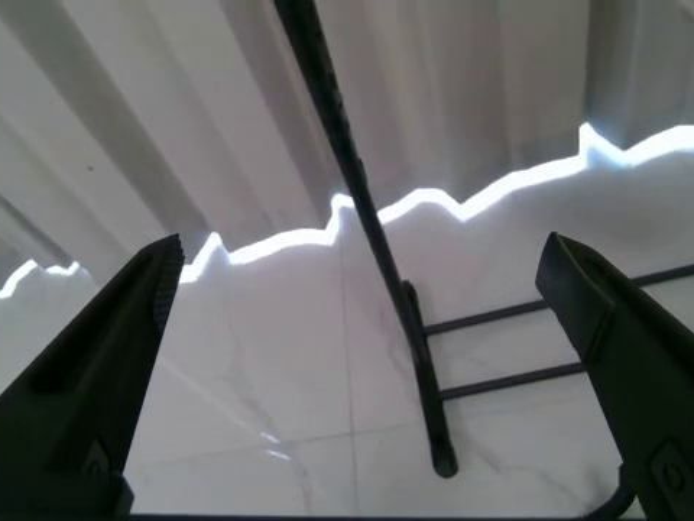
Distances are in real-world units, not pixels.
From the spot at pixel (422, 207) to the spot at pixel (589, 227) it is 34.7 cm.
From the spot at pixel (496, 232) to the spot at pixel (408, 265) it is 20.0 cm.
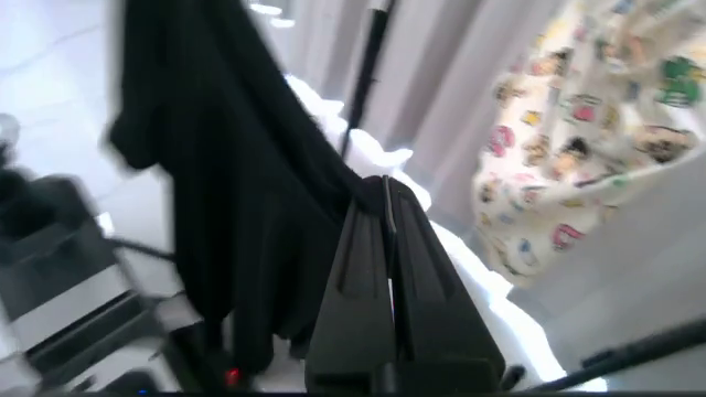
From the spot at pixel (510, 119) to the spot at pixel (681, 203) it is 53.4 cm.
From the spot at pixel (613, 110) to the spot at pixel (128, 179) it is 127.6 cm.
